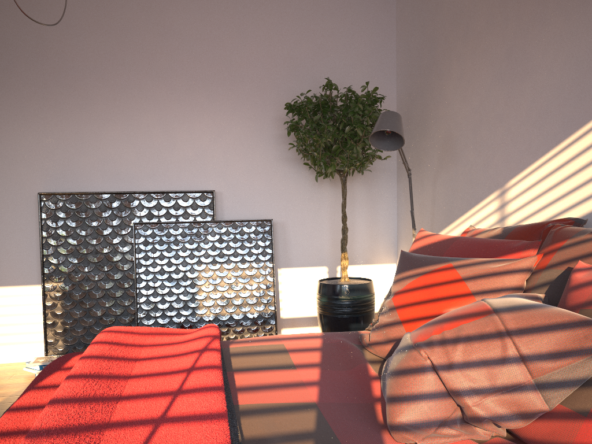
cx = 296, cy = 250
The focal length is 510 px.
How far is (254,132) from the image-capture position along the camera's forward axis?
399 centimetres

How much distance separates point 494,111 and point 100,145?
271cm

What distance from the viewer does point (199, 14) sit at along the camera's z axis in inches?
151

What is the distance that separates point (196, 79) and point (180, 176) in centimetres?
74

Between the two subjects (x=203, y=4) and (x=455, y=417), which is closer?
(x=455, y=417)

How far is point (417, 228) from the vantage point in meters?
3.88

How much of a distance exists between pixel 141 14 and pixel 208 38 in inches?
19.9

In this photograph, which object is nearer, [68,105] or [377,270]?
[68,105]

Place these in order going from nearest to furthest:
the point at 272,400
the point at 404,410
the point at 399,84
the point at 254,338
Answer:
the point at 404,410, the point at 272,400, the point at 254,338, the point at 399,84

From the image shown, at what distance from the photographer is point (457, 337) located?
133 cm

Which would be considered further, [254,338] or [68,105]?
[68,105]

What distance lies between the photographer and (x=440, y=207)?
349 centimetres

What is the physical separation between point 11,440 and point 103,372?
0.92ft

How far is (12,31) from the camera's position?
362cm

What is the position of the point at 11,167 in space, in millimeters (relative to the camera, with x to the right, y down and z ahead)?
(-2049, -596, 3685)

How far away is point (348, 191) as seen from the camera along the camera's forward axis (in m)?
4.17

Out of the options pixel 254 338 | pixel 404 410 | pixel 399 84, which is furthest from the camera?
pixel 399 84

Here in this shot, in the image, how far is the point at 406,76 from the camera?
3967 millimetres

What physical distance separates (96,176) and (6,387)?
5.11ft

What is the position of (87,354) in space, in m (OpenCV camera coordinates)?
(-0.65, 0.33, 1.59)

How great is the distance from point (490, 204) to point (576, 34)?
968 mm

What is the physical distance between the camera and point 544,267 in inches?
73.3

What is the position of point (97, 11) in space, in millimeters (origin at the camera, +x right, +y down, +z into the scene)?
(-1441, -1733, 3714)
